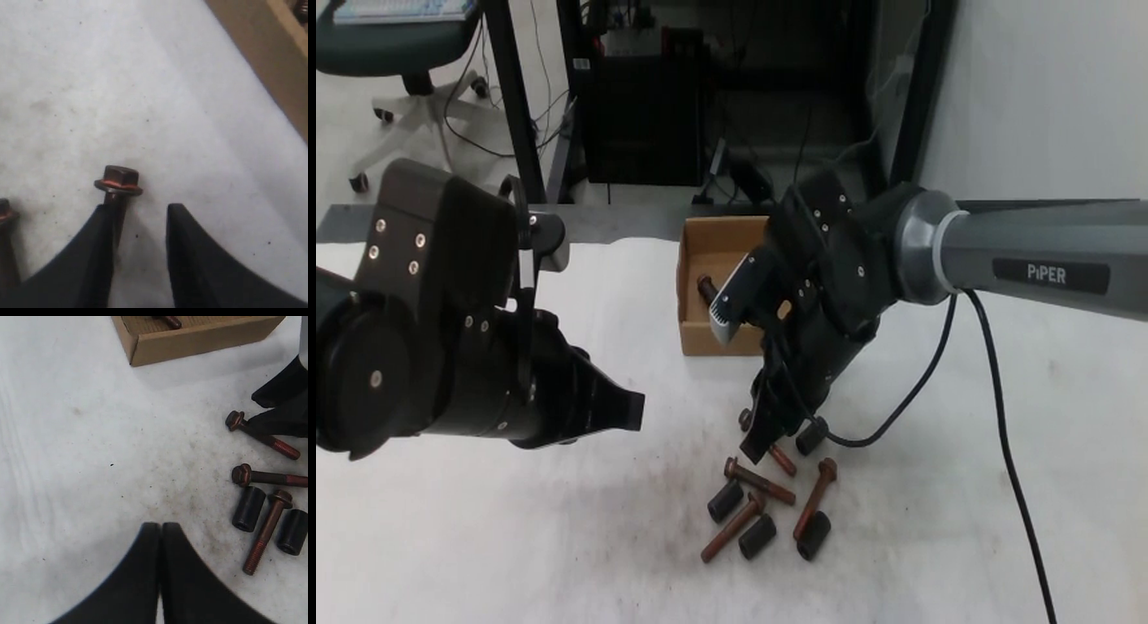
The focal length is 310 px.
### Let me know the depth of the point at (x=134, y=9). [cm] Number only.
14.0

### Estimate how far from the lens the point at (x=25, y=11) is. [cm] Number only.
13.5

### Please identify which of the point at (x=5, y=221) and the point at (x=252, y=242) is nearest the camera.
point at (x=5, y=221)

